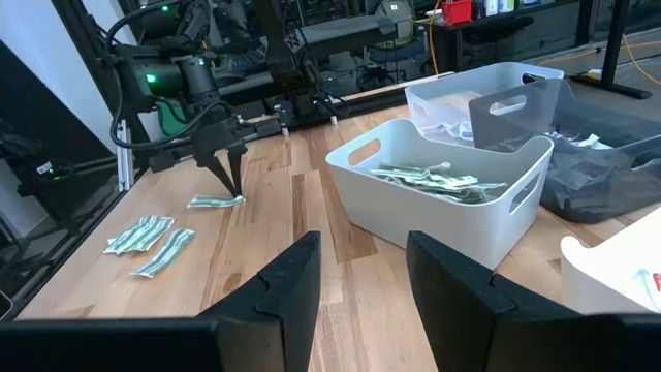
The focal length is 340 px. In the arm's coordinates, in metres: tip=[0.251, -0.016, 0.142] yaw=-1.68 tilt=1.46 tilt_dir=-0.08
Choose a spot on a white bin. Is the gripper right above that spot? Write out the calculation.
White bin: pixel (388, 208)
Going straight down, the gripper lands: below the picture
Error right in the picture ≈ 0.018 m
Error up in the picture ≈ 0.186 m
Picture right, in the arm's axes = (cos(yaw), sin(yaw)) = (cos(-1.68), sin(-1.68)) = (-0.109, -0.994)
Picture up, in the arm's axes = (-sin(yaw), cos(yaw)) = (0.994, -0.109)
Move = error right · picture right + error up · picture up = 0.018 · (-0.109, -0.994) + 0.186 · (0.994, -0.109) = (0.183, -0.038) m
New position = tip + move = (0.251, -0.016) + (0.183, -0.038) = (0.434, -0.054) m
Length of the move = √(0.183² + (-0.038)²) = 0.187 m
Lined up (within 0.02 m)? 0.187 ≥ 0.02, so no
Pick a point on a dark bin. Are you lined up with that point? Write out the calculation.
Dark bin: pixel (602, 184)
Going straight down, the gripper lands: below the picture
Error right in the picture ≈ 0.220 m
Error up in the picture ≈ 0.193 m
Picture right, in the arm's axes = (cos(yaw), sin(yaw)) = (cos(-1.68), sin(-1.68)) = (-0.109, -0.994)
Picture up, in the arm's axes = (-sin(yaw), cos(yaw)) = (0.994, -0.109)
Move = error right · picture right + error up · picture up = 0.220 · (-0.109, -0.994) + 0.193 · (0.994, -0.109) = (0.168, -0.240) m
New position = tip + move = (0.251, -0.016) + (0.168, -0.240) = (0.419, -0.256) m
Length of the move = √(0.168² + (-0.240)²) = 0.293 m
Lined up (within 0.02 m)? 0.293 ≥ 0.02, so no
